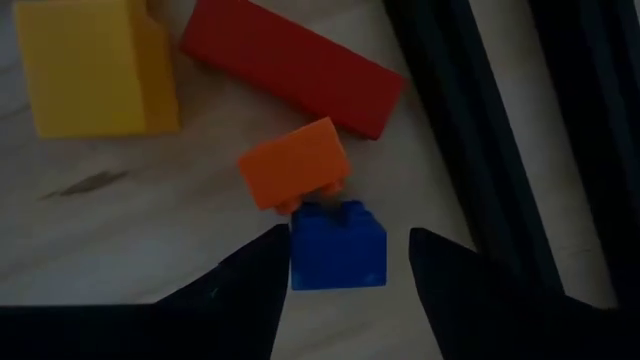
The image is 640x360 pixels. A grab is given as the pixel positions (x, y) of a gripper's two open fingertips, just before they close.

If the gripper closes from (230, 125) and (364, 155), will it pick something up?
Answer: Yes

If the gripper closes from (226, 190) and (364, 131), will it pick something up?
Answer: Yes

